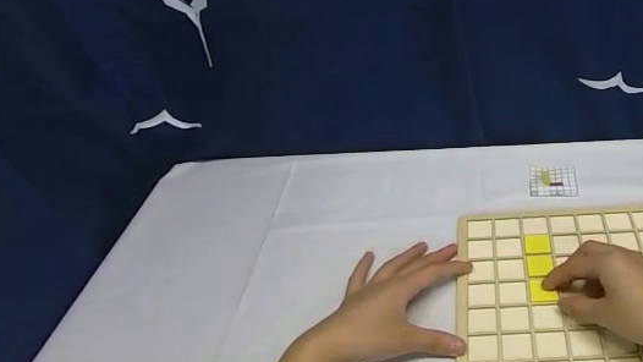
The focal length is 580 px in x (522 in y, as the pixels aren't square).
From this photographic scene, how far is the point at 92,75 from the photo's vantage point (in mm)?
700

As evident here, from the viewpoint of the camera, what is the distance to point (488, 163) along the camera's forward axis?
698 millimetres

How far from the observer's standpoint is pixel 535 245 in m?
0.574

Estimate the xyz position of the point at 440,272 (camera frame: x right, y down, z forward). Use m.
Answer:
(0.112, 0.097, 0.560)

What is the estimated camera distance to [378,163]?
74.9 centimetres

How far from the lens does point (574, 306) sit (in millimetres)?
477

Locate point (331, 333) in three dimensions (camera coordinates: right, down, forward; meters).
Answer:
(0.012, 0.133, 0.498)

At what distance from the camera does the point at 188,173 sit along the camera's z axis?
82.1cm

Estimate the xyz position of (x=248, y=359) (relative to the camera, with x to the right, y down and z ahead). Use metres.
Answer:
(-0.057, 0.170, 0.571)

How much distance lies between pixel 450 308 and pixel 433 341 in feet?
0.168

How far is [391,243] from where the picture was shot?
24.86 inches

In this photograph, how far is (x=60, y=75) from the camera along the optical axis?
2.180 feet

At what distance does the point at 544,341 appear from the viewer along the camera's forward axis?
0.500 meters
